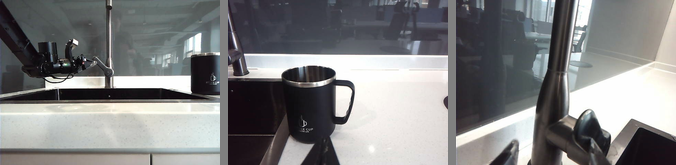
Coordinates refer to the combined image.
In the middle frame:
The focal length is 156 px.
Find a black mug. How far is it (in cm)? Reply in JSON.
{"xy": [310, 107], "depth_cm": 22.4}
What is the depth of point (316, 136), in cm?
24.6
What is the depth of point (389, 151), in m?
0.245
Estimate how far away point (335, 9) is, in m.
0.553
